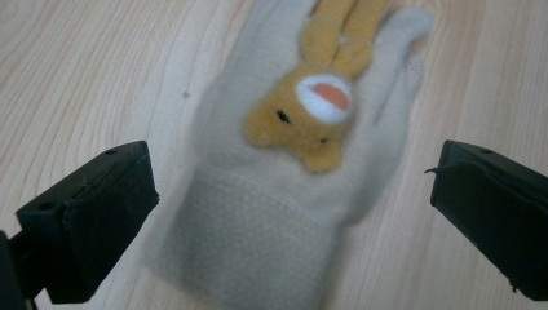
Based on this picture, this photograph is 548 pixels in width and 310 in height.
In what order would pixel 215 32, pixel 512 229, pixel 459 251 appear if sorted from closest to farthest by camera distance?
1. pixel 512 229
2. pixel 459 251
3. pixel 215 32

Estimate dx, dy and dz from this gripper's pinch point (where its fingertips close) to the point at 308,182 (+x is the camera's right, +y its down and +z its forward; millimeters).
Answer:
(4, 9, 1)

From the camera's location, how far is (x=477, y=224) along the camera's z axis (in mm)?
71

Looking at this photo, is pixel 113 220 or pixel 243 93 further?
pixel 243 93

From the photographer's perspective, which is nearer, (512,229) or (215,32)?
(512,229)

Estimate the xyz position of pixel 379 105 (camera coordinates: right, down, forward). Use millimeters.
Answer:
(55, -26, 145)

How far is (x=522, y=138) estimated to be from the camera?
0.16 metres

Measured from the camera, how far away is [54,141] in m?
0.15

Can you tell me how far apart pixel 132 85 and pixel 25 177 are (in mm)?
73

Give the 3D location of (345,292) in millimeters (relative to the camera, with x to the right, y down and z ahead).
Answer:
(36, 69, 141)

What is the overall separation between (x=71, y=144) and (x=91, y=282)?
0.394ft

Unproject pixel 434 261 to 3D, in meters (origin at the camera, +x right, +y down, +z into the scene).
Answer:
(0.084, 0.055, 0.145)

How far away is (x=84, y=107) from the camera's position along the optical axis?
0.16 metres

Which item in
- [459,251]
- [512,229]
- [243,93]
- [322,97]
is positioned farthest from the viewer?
[459,251]

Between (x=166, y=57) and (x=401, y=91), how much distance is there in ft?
0.44

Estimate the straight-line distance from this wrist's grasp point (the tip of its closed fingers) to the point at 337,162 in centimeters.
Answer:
1.7

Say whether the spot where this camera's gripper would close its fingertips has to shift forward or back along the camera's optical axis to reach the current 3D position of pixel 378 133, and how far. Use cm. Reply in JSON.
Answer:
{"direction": "forward", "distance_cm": 3.1}

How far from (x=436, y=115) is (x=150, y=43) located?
17.3cm

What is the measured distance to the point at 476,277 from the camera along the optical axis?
0.473ft

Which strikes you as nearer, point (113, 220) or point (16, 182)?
point (113, 220)

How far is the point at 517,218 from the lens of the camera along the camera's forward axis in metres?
0.06

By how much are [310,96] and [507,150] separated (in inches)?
5.26

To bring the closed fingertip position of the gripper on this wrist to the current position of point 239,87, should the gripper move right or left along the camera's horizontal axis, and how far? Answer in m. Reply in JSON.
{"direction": "left", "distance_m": 0.026}

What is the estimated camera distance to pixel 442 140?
0.520 feet

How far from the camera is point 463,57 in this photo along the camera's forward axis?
6.68 inches

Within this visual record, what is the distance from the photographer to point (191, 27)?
0.555ft
